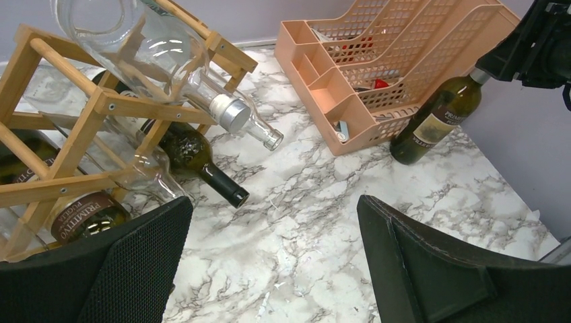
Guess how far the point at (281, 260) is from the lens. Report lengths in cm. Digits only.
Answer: 47.1
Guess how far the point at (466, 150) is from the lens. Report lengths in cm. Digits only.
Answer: 72.4
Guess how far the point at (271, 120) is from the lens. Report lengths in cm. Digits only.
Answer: 61.9
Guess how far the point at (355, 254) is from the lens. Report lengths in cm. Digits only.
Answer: 50.7
